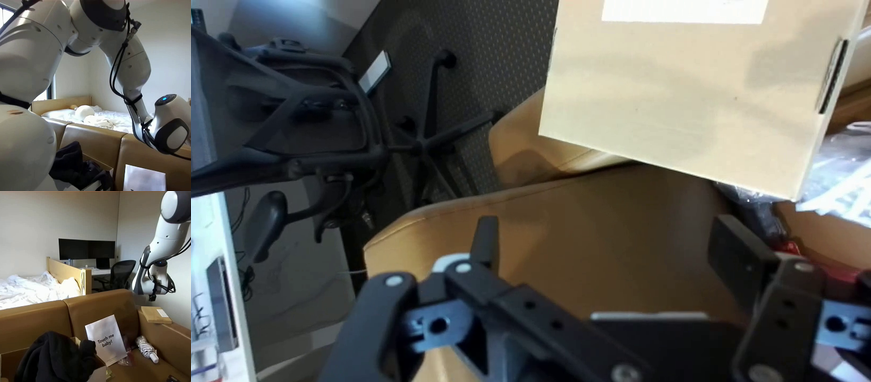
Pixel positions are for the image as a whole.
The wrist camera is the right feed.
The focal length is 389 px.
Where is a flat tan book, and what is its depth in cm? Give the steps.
Location: (684, 100)
Opposite edges: (555, 29), (836, 102)
Size in pixels = √((836 - 555)² + (102 - 29)²) = 290 px
Actual size ≈ 23.0 cm
Distance = focal length · actual size / size in pixels = 389 · 23.0 / 290 = 30.9 cm
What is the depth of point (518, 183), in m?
0.454
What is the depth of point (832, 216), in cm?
47.0
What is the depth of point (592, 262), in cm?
37.7
